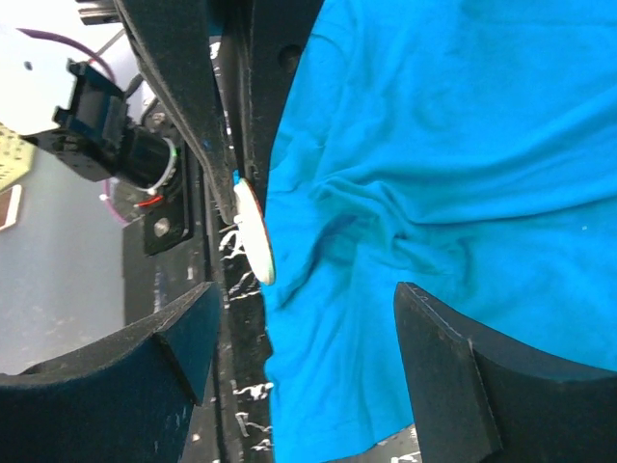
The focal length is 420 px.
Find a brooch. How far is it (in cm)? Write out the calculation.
Pixel: (255, 231)
Opposite edges: (235, 174), (269, 285)
Size in pixels = sqrt((269 - 235)^2 + (285 - 174)^2) = 116 px
Real size ≈ 4.6 cm
Distance = focal length * real size / size in pixels = 420 * 4.6 / 116 = 16.7 cm
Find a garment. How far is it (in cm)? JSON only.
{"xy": [481, 145], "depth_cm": 28.6}
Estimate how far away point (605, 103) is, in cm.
24.3
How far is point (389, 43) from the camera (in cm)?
34.8
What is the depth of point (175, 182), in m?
0.460
